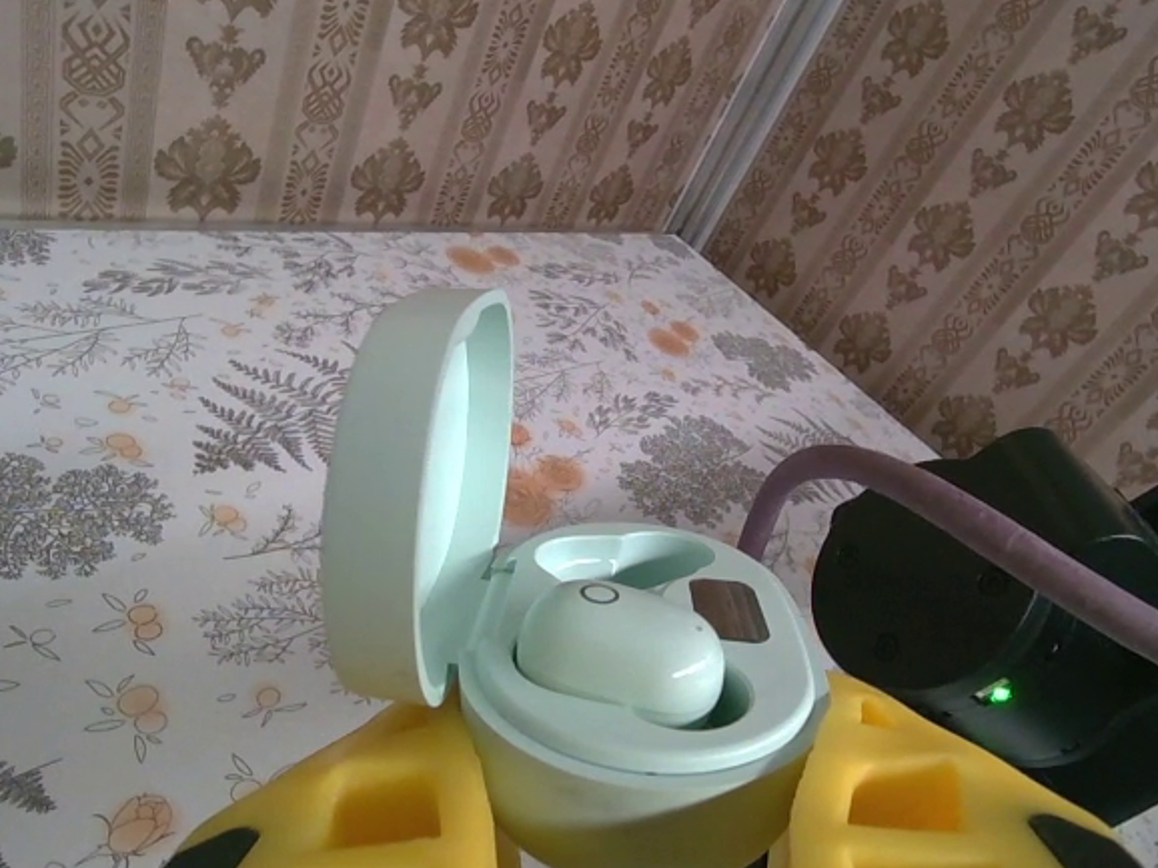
To grab the lid from the side while staying clear of the seated earbud located at (616, 652), approach from its right or left side, camera's view? -> left
If someone named the wrong side of the lid for the seated earbud located at (616, 652) from the camera's view, which side would a correction say: right or left? -> right
Reading the picture downward from its upper edge, which comes last, the seated earbud located at (616, 652) or the lid? -> the seated earbud
